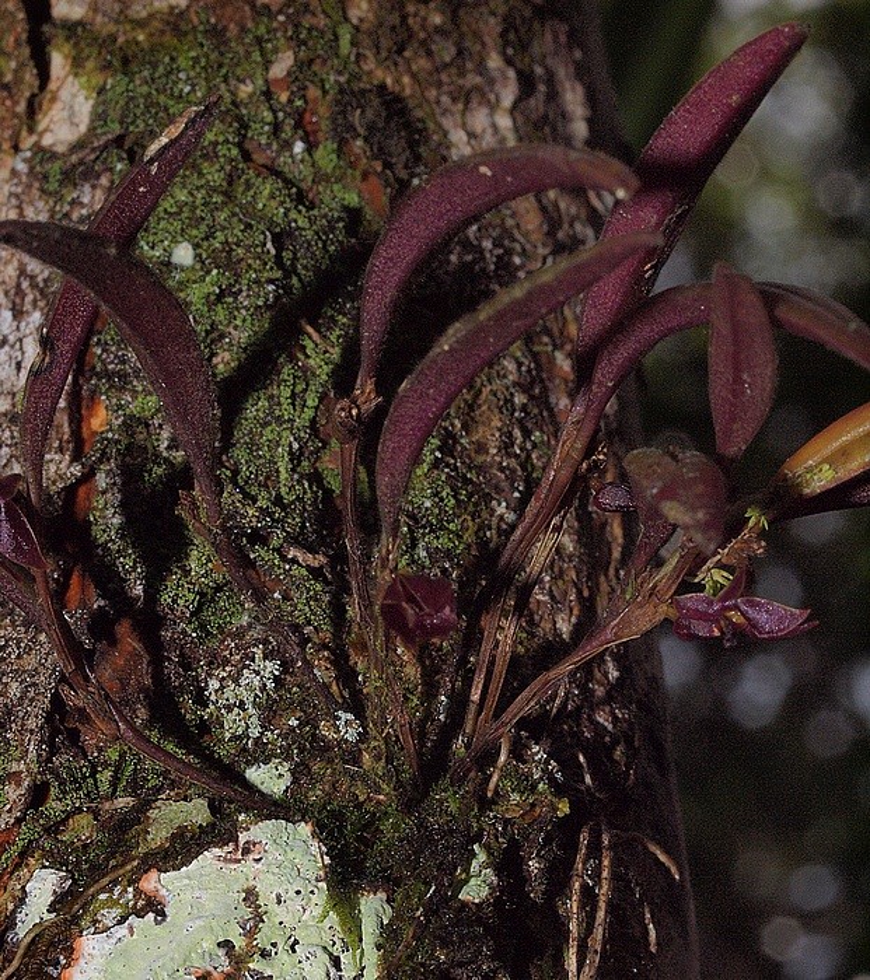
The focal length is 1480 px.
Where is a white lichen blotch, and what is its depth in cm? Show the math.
Pixel: (241, 919)
Endpoints: (76, 944), (384, 899)
Apparent size = sqrt((384 - 76)^2 + (944 - 899)^2) = 311 px
Real size ≈ 3.1 cm
Depth = focal length * real size / apparent size = 1480 * 3.1 / 311 = 14.8 cm
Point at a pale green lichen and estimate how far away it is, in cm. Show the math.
Pixel: (244, 699)
Endpoints: (237, 742), (252, 647)
Apparent size = sqrt((252 - 237)^2 + (742 - 647)^2) = 96 px
Real size ≈ 1.0 cm
Depth = focal length * real size / apparent size = 1480 * 1.0 / 96 = 15.4 cm
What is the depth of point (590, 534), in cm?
18.9
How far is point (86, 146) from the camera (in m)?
0.199
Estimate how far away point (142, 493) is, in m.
0.169
